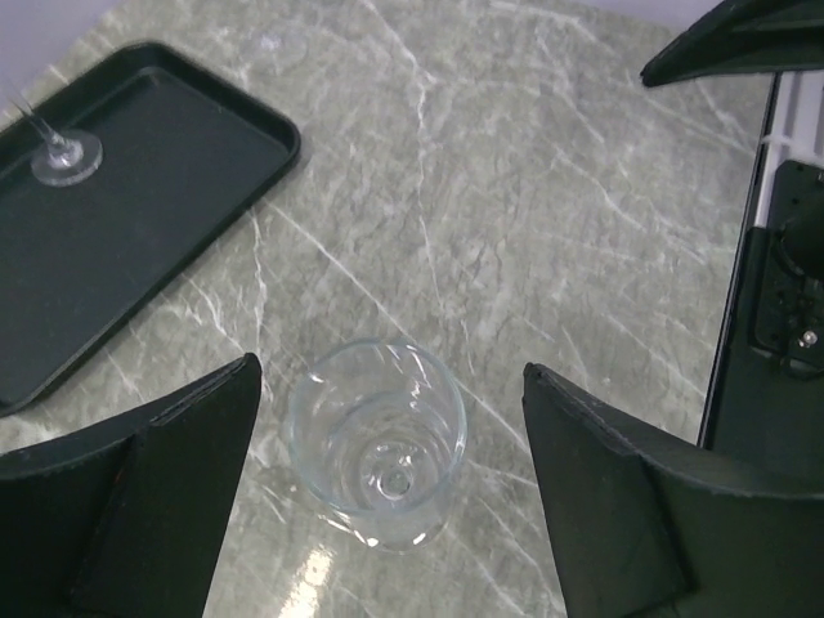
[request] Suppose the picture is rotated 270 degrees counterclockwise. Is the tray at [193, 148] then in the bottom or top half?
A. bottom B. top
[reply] B
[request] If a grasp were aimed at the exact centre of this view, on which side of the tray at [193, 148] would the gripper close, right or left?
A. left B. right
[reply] B
